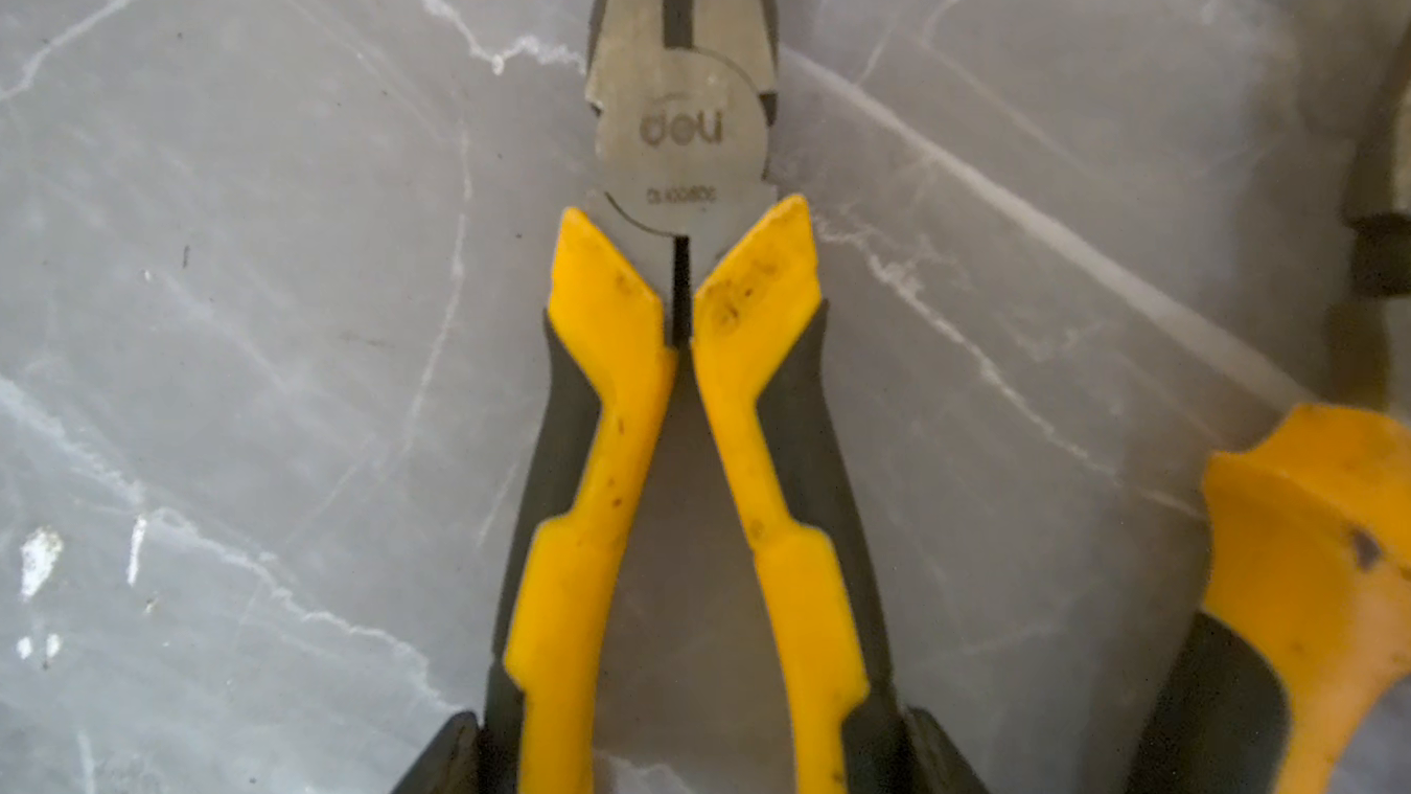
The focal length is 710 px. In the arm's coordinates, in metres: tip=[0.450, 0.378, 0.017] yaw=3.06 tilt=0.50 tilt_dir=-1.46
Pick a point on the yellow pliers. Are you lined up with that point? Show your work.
Yellow pliers: at (681, 129)
Where the gripper would land: (682, 730)
Offset right in the picture ≈ 0.000 m
Offset up in the picture ≈ 0.075 m
Picture right, in the arm's axes = (cos(yaw), sin(yaw)) = (cos(3.06), sin(3.06)) = (-0.997, 0.082)
Picture up, in the arm's axes = (-sin(yaw), cos(yaw)) = (-0.082, -0.997)
Move = offset right × picture right + offset up × picture up = 0.000 × (-0.997, 0.082) + 0.075 × (-0.082, -0.997) = (-0.006, -0.075) m
Goal = tip + move = (0.450, 0.378) + (-0.006, -0.075) = (0.444, 0.303) m
Length of the move = √((-0.006)² + (-0.075)²) = 0.075 m
Lined up (within 0.02 m)? 0.075 ≥ 0.02, so no
